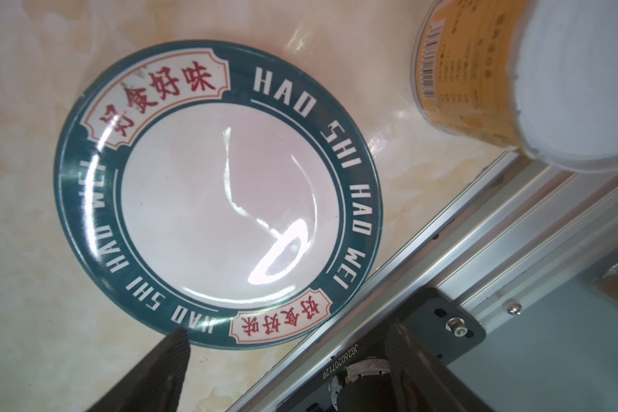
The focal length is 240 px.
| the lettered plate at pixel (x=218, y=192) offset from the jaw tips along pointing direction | 6.7 cm |
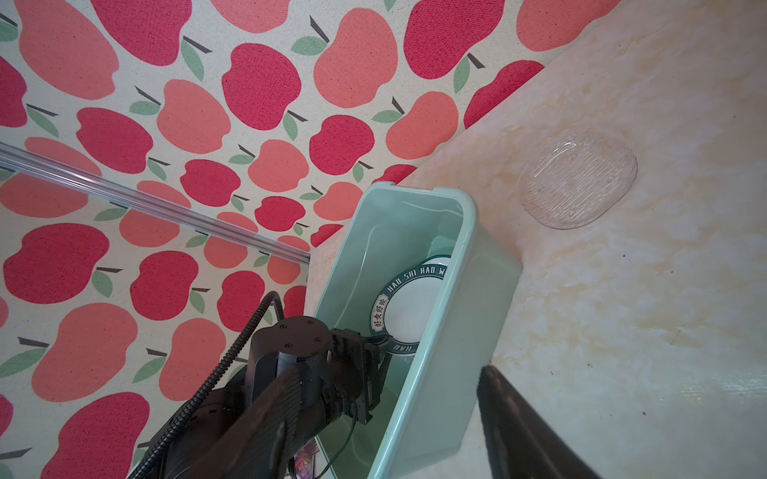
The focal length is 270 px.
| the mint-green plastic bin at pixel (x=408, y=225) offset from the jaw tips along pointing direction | 42.1 cm |
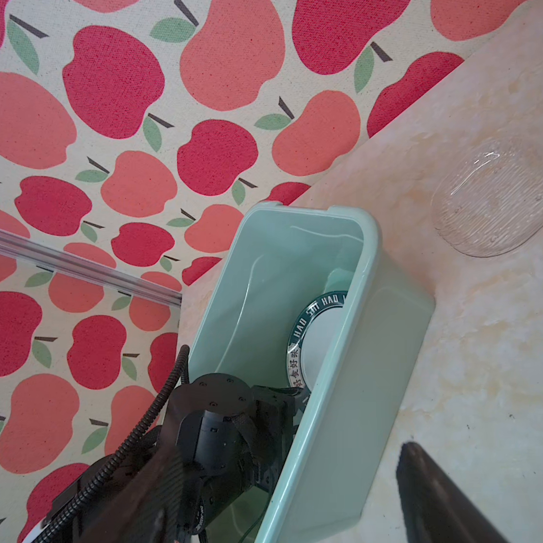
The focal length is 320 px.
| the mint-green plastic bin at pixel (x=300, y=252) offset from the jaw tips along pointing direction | 42.5 cm |
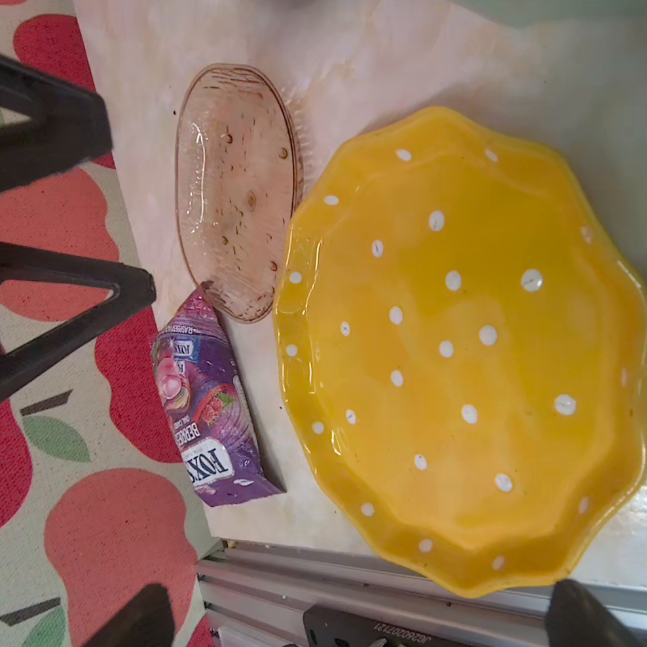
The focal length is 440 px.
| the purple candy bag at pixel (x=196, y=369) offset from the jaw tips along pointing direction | 23.4 cm |
